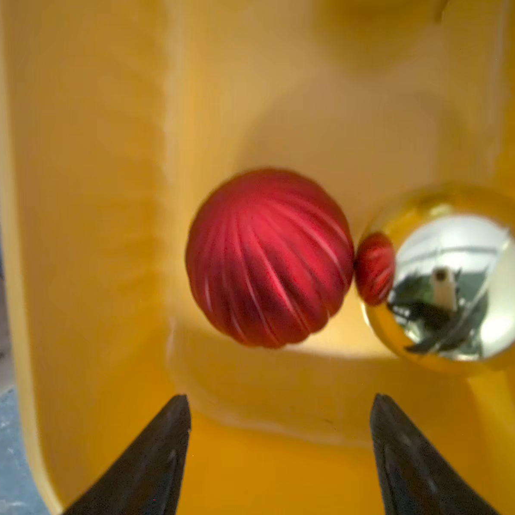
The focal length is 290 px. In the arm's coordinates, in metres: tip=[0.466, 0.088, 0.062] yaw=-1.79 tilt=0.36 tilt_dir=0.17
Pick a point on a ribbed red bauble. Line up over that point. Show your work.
Ribbed red bauble: pixel (270, 258)
Spot straight below the gripper: (293, 347)
Error right in the picture ≈ -0.003 m
Error up in the picture ≈ 0.050 m
Picture right, in the arm's axes = (cos(yaw), sin(yaw)) = (cos(-1.79), sin(-1.79)) = (-0.217, -0.976)
Picture up, in the arm's axes = (-sin(yaw), cos(yaw)) = (0.976, -0.217)
Move = error right · picture right + error up · picture up = -0.003 · (-0.217, -0.976) + 0.050 · (0.976, -0.217) = (0.049, -0.008) m
New position = tip + move = (0.466, 0.088) + (0.049, -0.008) = (0.515, 0.080) m
Distance to move = √(0.049² + (-0.008)²) = 0.050 m
Lined up before moving (within 0.02 m)? 0.050 ≥ 0.02, so no
